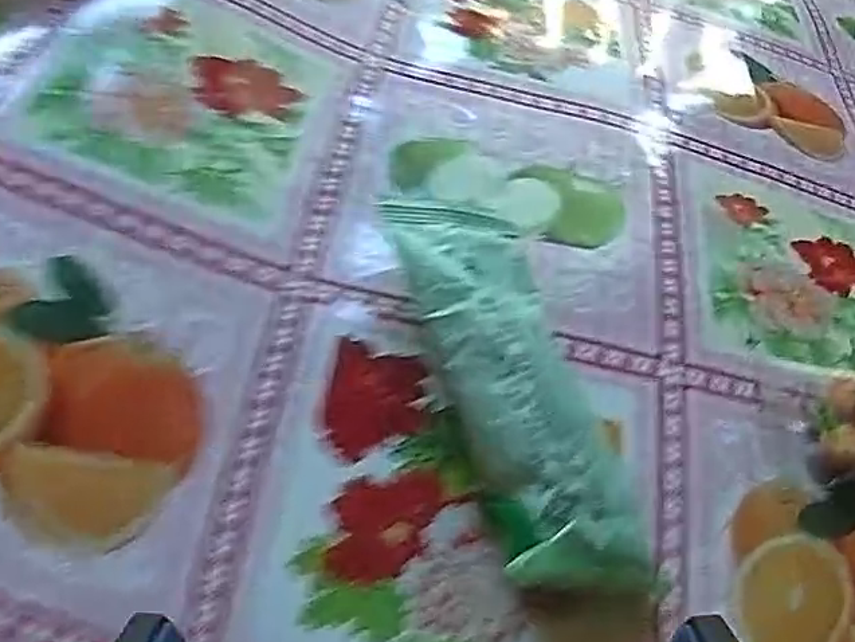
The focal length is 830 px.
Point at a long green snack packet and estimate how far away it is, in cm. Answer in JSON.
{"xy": [559, 502], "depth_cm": 20.2}
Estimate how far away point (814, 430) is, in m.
0.258
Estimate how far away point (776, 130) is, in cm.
34.7
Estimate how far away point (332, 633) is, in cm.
19.9
